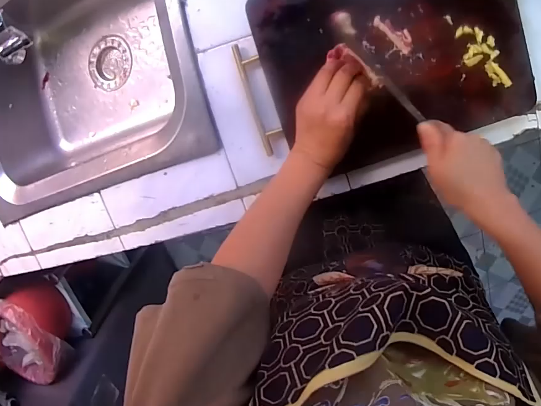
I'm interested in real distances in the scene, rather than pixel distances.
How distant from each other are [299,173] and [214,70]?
18.5 cm

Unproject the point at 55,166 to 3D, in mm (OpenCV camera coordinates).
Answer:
(-424, -50, 650)

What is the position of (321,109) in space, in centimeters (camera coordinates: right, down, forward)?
(5.5, -10.4, 41.6)

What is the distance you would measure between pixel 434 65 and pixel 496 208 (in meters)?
0.204

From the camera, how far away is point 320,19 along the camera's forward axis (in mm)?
425

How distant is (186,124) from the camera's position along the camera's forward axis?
1.652ft

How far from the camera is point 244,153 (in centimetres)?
52.1

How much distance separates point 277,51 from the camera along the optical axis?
0.448 metres

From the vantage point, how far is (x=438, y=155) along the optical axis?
369mm

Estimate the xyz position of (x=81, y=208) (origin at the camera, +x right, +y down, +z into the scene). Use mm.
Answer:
(-323, 20, 587)

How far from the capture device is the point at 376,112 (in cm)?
52.8

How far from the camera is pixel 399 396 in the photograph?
9.03 inches

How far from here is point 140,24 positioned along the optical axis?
67.2 centimetres

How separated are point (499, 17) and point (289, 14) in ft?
0.905

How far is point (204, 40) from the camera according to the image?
0.473m
